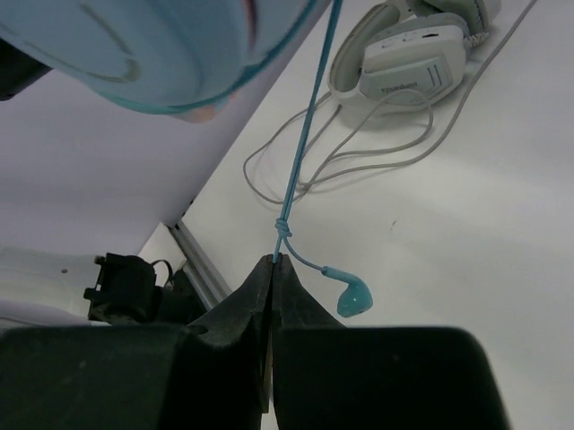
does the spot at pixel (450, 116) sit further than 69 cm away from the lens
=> no
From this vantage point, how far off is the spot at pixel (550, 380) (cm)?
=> It's 22.7 cm away.
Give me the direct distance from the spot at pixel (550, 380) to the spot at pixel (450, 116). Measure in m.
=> ~0.260 m
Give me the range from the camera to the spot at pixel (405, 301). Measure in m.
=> Looks like 0.317 m.
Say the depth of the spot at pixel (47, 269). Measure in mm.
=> Maybe 403 mm.
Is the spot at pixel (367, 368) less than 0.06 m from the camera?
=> yes
